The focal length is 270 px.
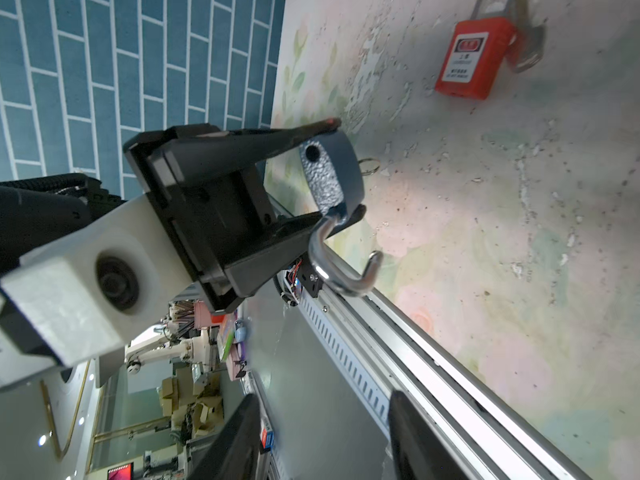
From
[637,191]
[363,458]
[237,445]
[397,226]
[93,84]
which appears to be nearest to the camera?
[237,445]

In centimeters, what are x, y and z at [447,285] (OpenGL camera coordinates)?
(11.5, -3.9, -24.3)

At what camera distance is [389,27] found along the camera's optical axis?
310 mm

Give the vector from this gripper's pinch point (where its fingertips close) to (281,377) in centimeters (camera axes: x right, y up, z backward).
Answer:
(-8.1, -22.3, -47.7)

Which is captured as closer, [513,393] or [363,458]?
[513,393]

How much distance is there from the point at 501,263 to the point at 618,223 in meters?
0.066

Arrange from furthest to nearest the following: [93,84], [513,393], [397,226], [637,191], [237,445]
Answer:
1. [93,84]
2. [397,226]
3. [513,393]
4. [637,191]
5. [237,445]

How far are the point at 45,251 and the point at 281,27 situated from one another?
2.359 feet

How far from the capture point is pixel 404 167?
28.8 centimetres

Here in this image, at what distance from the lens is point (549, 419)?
17.7 centimetres

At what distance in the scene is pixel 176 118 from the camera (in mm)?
600

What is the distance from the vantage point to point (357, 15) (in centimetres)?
36.1

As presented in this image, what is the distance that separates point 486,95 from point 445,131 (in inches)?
1.55

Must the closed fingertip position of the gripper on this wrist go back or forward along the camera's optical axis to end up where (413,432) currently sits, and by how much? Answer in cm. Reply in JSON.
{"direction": "back", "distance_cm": 2.3}

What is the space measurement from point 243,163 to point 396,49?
26.2 centimetres

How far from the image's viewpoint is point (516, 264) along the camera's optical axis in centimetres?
19.6

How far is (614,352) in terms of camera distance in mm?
152

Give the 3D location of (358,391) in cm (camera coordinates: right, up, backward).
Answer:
(5.0, -18.5, -34.5)

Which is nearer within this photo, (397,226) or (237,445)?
(237,445)

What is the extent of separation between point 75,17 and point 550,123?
707 millimetres

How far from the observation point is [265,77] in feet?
2.155

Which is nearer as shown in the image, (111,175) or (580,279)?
(580,279)

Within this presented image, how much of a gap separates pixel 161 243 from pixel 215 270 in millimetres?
30

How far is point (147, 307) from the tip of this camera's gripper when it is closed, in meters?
0.069

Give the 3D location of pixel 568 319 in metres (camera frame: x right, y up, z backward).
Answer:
(0.158, -0.047, -0.170)

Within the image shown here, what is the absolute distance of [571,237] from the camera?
0.560ft

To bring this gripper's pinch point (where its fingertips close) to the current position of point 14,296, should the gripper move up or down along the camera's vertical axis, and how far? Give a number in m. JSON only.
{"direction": "up", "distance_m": 0.041}
